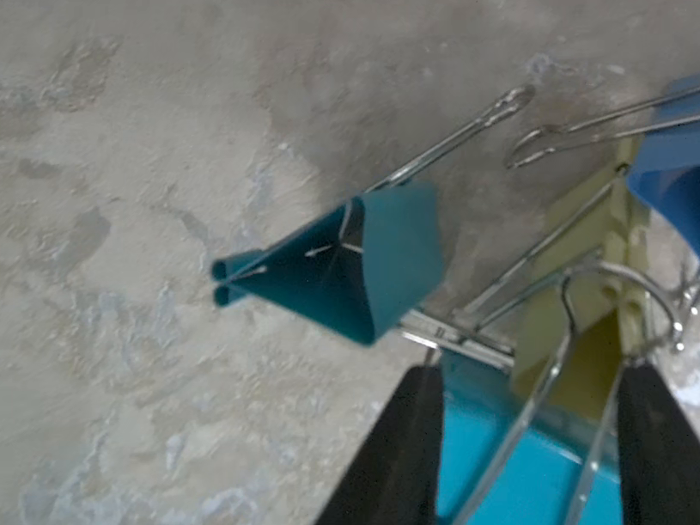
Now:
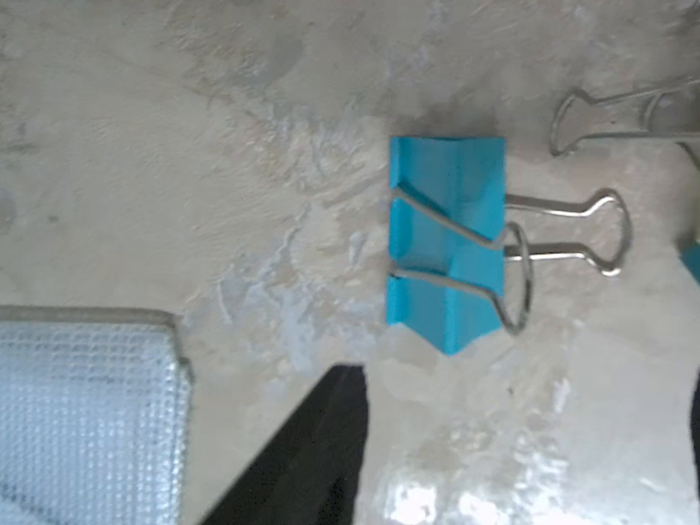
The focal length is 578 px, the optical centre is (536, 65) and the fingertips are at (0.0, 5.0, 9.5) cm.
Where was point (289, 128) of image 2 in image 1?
[95, 319]
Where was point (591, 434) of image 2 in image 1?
out of view
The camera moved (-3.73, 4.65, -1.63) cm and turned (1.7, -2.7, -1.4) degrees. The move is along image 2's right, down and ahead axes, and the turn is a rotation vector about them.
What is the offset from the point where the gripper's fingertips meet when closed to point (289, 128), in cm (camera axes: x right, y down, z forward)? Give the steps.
Same point in image 1: (95, 319)
Lens distortion: small
Corrected for the turn = (95, 319) rotated by (-1.7, 2.7, 1.4) degrees = (125, 320)
Disparity in y = 320 - 128 = 192 px
Pixels from centre = 320 - 65 = 255 px
Depth = (focal length * move down - pixels from centre * move ahead) / disparity = (578 * 4.65 - 255 * (-1.63)) / 192 = (2687.7 - (-415.65)) / 192 = 3103.35 / 192 = 16.2 cm
Right of the camera ≈ -6.9 cm
Down from the camera ≈ 1.6 cm
Offset = (right, down, depth) - fingertips = (-6.9, 1.6, 16.2) - (0.0, 5.0, 9.5) = (-6.9, -3.4, 6.7) cm
Between the fingers? no
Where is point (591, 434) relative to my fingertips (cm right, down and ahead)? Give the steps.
Same point in image 1: out of view, so can't triangulate
Depth ≈ 16.0 cm
Right of the camera ≈ 1.5 cm
Down from the camera ≈ 9.6 cm
Offset = (right, down, depth) - fingertips = (1.5, 9.6, 16.0) - (0.0, 5.0, 9.5) = (1.5, 4.6, 6.5) cm
Between the fingers? no
